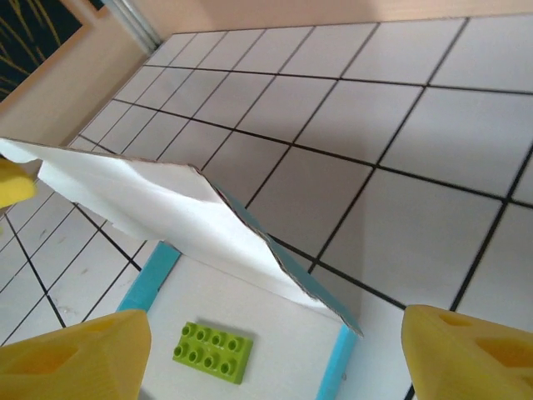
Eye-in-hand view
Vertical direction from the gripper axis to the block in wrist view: down
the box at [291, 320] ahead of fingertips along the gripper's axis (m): 0.115
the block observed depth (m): 0.253
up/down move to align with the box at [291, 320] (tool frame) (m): 0.118 down
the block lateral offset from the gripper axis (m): 0.044 left
